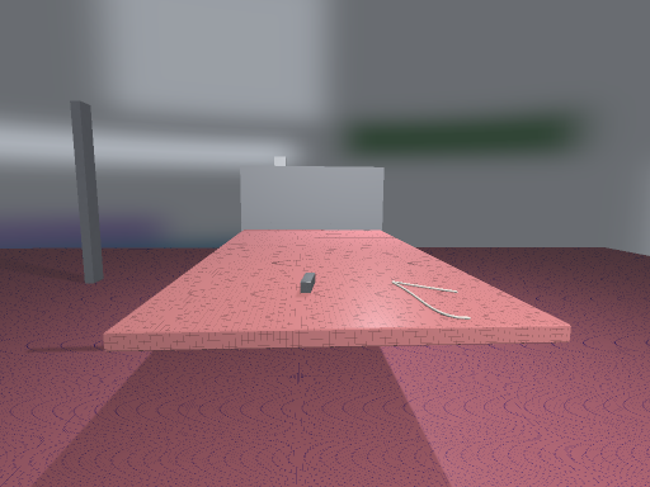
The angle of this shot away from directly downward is 82 deg.
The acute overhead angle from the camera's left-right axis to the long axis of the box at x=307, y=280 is 86 deg.
